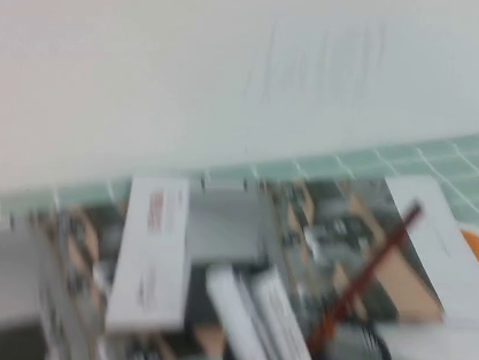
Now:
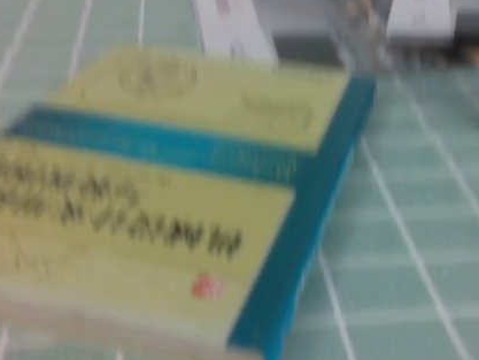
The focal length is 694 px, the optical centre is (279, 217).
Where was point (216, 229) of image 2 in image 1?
out of view
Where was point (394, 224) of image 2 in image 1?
out of view
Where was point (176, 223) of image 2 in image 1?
out of view
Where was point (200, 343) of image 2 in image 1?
out of view
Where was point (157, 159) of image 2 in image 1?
out of view
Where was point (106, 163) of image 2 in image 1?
out of view
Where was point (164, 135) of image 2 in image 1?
out of view
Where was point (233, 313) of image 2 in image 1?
out of view
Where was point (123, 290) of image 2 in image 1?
out of view
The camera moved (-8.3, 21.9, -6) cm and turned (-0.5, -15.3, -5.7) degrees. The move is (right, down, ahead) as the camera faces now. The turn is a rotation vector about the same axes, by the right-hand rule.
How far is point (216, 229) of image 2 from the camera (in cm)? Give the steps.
In image 1: out of view, so can't triangulate
Depth by eye: about 33.5 cm
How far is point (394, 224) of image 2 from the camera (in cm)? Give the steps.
In image 1: out of view, so can't triangulate
Depth by eye: about 38.4 cm
